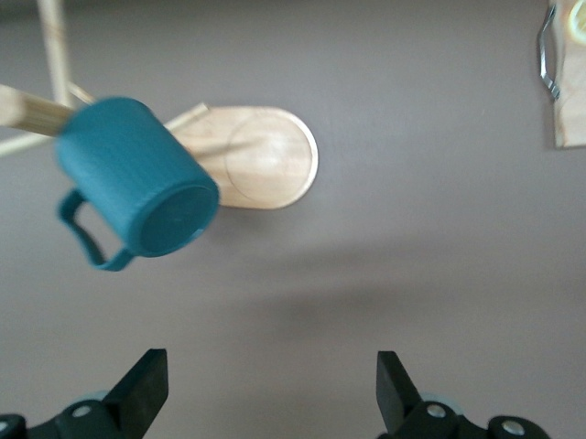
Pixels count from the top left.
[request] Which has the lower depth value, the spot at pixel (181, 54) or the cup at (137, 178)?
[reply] In this photo, of the spot at pixel (181, 54) and the cup at (137, 178), the one closer to the camera is the cup at (137, 178).
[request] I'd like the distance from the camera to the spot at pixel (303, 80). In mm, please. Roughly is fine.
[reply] From the lens, the spot at pixel (303, 80) is about 477mm away.
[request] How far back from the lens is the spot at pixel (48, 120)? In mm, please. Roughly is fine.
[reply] The spot at pixel (48, 120) is at a depth of 230mm.
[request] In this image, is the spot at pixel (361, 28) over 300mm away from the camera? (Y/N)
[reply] Y.
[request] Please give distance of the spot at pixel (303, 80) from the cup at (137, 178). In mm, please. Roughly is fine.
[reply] The actual distance between the spot at pixel (303, 80) and the cup at (137, 178) is close to 316mm.
